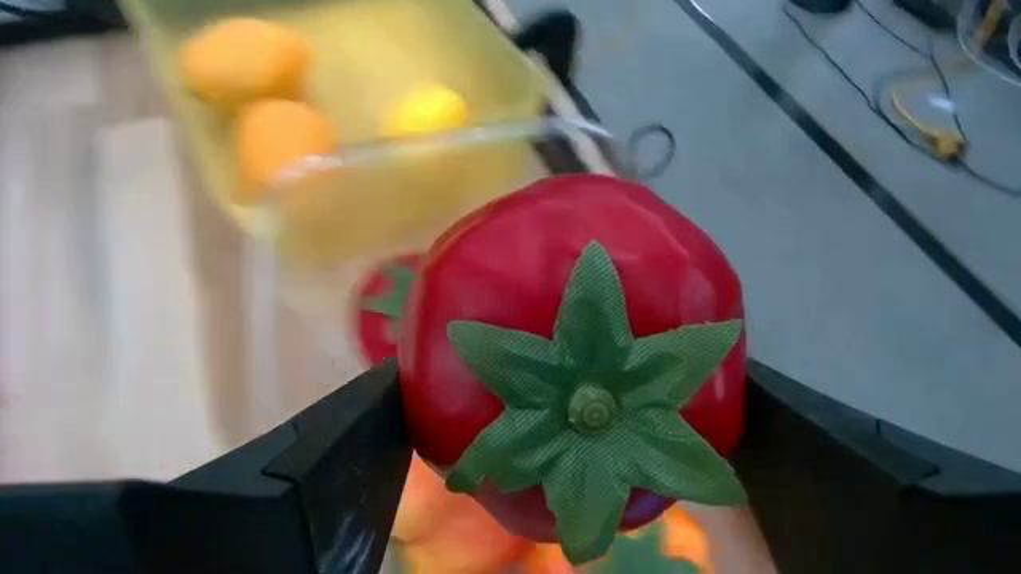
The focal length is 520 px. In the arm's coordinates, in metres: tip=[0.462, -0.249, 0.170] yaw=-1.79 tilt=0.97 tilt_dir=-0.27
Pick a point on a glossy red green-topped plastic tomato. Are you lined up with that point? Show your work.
Glossy red green-topped plastic tomato: at (570, 372)
Spot straight below the gripper: (566, 379)
Gap right in the image ~ -0.005 m
Gap up in the image ~ -0.012 m
Image right, in the arm's axes = (cos(yaw), sin(yaw)) = (cos(-1.79), sin(-1.79)) = (-0.217, -0.976)
Image up, in the arm's axes = (-sin(yaw), cos(yaw)) = (0.976, -0.217)
Move = gap right * image right + gap up * image up = -0.005 * (-0.217, -0.976) + (-0.012) * (0.976, -0.217) = (-0.011, 0.007) m
New position = tip + move = (0.462, -0.249) + (-0.011, 0.007) = (0.451, -0.242) m
Distance to move = sqrt((-0.011)**2 + 0.007**2) = 0.013 m
Lined up (within 0.02 m)? 0.013 < 0.02, so yes
